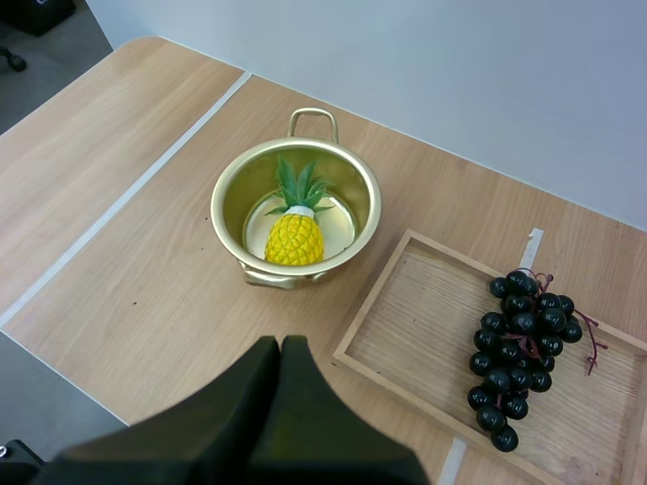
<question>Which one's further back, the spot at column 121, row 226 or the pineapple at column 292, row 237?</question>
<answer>spot at column 121, row 226</answer>
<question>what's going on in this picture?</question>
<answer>a black gripper is over a wooden table that has a metal pot with a pineapple in it and a wooden tray holding a bunch of dark grapes.</answer>
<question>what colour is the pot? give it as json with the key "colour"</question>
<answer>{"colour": "gold"}</answer>
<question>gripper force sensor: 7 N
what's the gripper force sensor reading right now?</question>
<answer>the gripper force sensor reads 7 N.</answer>
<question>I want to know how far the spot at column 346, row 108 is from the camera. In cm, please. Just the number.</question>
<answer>54.5</answer>
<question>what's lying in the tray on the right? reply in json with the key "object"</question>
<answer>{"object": "bunch of dark grapes"}</answer>
